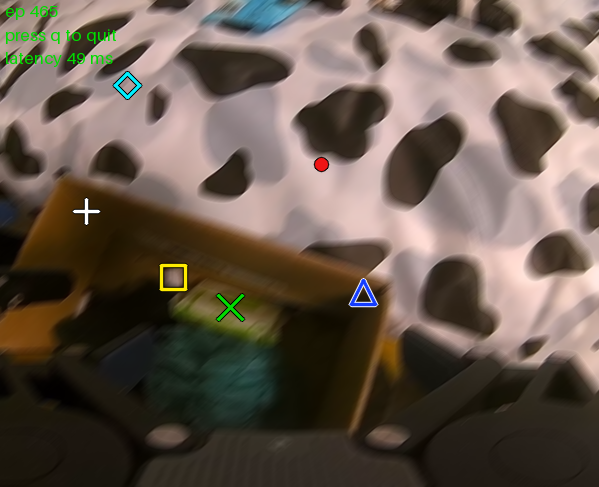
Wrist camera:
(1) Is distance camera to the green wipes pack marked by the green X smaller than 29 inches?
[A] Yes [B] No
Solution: A
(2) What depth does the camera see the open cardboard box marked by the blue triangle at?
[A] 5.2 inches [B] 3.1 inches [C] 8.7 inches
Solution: C
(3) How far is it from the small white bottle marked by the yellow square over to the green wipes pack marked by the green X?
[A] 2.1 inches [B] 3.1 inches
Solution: B
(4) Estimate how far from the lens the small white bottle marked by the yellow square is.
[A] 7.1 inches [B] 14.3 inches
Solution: B
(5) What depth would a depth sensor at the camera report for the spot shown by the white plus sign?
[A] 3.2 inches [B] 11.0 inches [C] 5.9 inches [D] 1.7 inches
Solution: B
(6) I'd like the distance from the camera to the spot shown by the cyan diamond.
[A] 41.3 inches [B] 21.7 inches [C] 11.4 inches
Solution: C
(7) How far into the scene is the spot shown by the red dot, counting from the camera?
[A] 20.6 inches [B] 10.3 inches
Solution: B
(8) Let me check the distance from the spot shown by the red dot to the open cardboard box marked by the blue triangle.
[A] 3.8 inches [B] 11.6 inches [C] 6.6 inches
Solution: A
